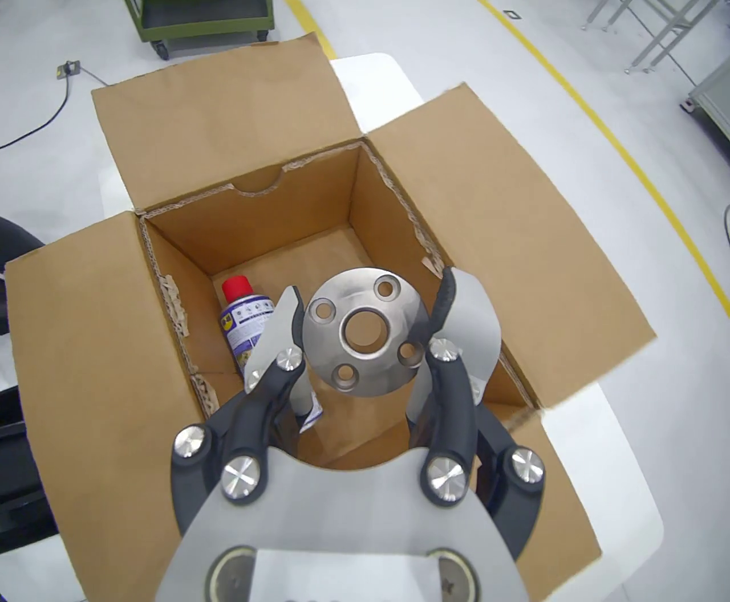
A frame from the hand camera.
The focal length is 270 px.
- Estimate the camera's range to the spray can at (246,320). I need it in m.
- About 0.296 meters.
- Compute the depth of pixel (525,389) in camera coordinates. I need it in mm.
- About 219 millimeters.
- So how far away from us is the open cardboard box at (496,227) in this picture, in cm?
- About 24.0 centimeters.
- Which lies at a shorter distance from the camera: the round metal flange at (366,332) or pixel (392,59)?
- The round metal flange at (366,332).
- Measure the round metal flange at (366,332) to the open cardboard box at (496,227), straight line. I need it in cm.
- About 19.7 centimeters.
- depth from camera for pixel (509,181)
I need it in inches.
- About 9.7 inches.
